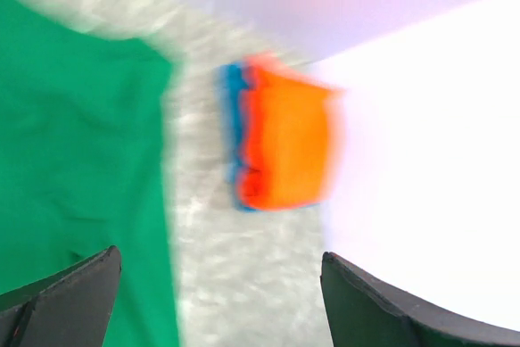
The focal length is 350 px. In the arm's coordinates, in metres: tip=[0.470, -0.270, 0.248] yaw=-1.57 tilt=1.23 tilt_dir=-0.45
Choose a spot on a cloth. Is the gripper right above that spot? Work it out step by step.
Cloth: pixel (57, 128)
Going straight down, the gripper lands at: (24, 255)
Error right in the picture ≈ 0.014 m
Error up in the picture ≈ 0.111 m
Picture right, in the arm's axes = (cos(yaw), sin(yaw)) = (cos(-1.57), sin(-1.57)) = (0.001, -1.000)
Picture up, in the arm's axes = (-sin(yaw), cos(yaw)) = (1.000, 0.001)
Move = error right * picture right + error up * picture up = 0.014 * (0.001, -1.000) + 0.111 * (1.000, 0.001) = (0.111, -0.014) m
New position = tip + move = (0.470, -0.270) + (0.111, -0.014) = (0.581, -0.284) m
Distance to move = sqrt(0.111^2 + (-0.014)^2) = 0.112 m
Lined up (within 0.02 m)? 0.112 >= 0.02, so no
